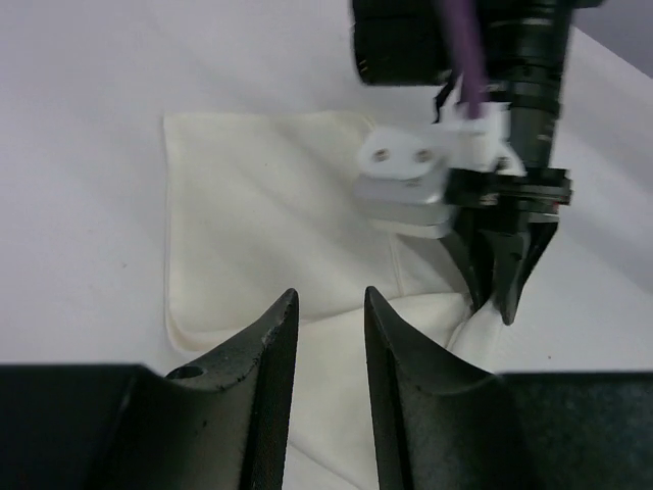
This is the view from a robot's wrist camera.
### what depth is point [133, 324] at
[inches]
9.8 inches.

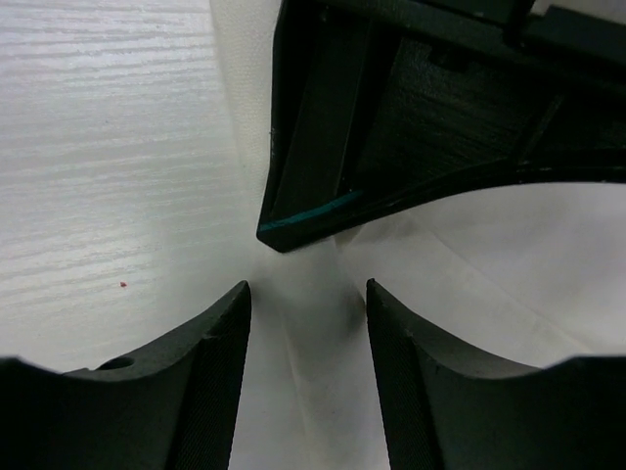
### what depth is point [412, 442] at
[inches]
3.6 inches.

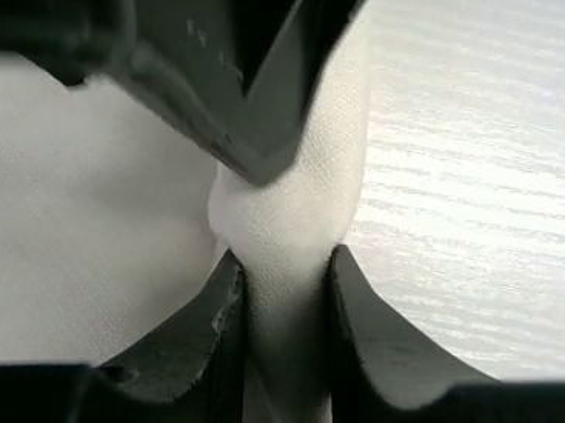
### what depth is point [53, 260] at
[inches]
6.3 inches.

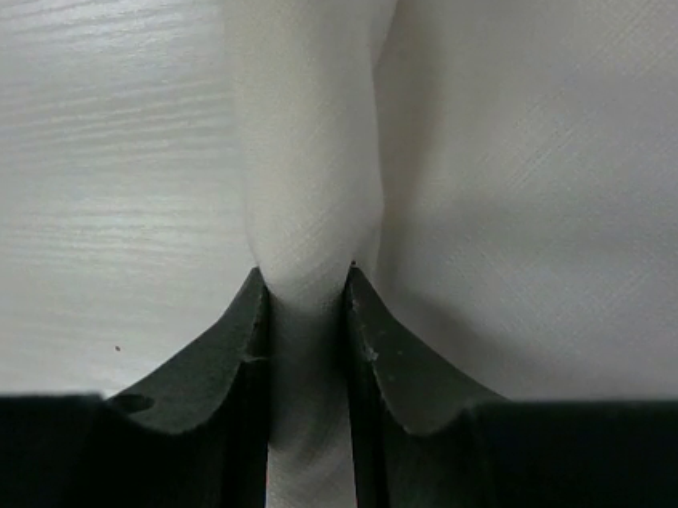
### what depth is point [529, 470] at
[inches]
1.5 inches.

